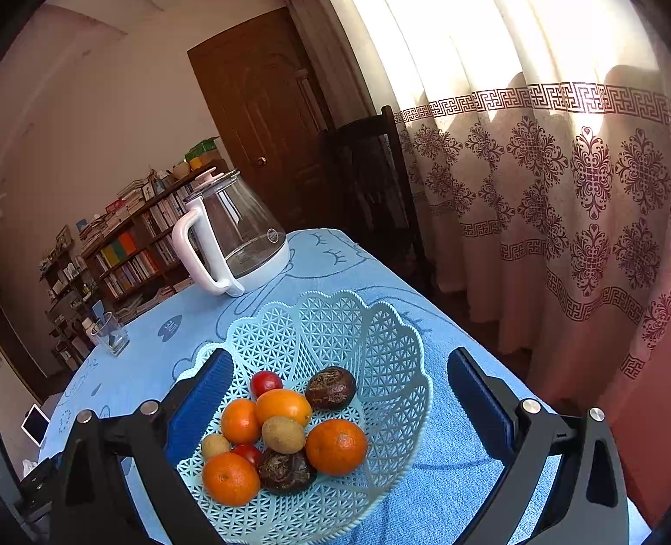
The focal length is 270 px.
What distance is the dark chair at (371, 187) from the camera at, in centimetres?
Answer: 120.7
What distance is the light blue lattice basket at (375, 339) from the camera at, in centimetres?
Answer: 20.5
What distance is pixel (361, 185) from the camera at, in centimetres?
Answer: 122.5
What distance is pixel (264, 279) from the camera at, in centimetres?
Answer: 43.0
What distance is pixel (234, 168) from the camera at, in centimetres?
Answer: 179.4
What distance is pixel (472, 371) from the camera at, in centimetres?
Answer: 8.4
